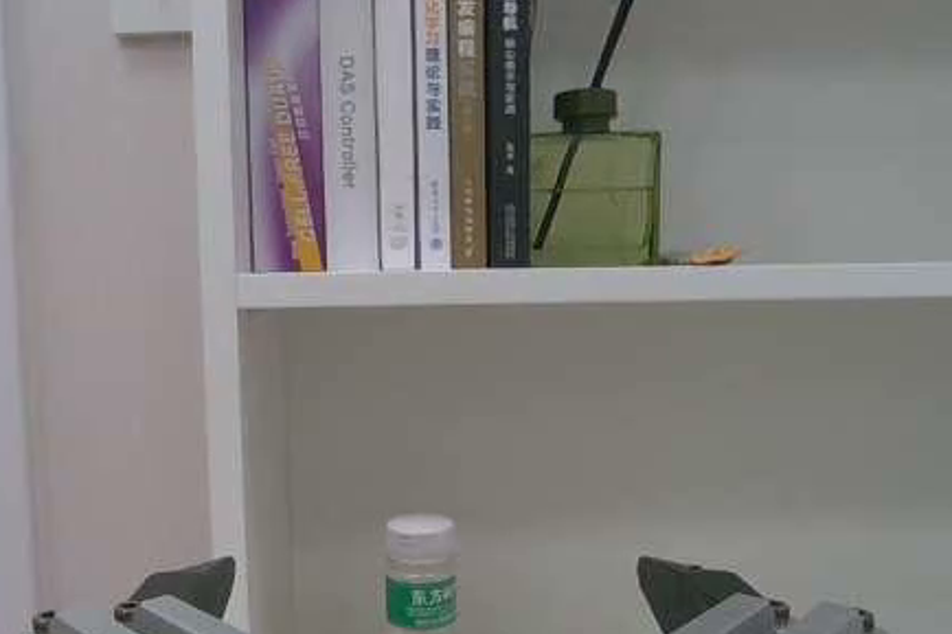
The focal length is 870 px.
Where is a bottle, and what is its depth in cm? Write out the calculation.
Location: (422, 540)
Edge pixels: (384, 580), (454, 582)
Size in the image = sqrt((454 - 384)^2 + (582 - 580)^2) = 70 px
Physical size: about 3.9 cm
Distance = focal length * physical size / size in the image = 870 * 3.9 / 70 = 48.5 cm
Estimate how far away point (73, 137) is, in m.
0.671
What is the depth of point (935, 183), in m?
0.683
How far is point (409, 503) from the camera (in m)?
0.697
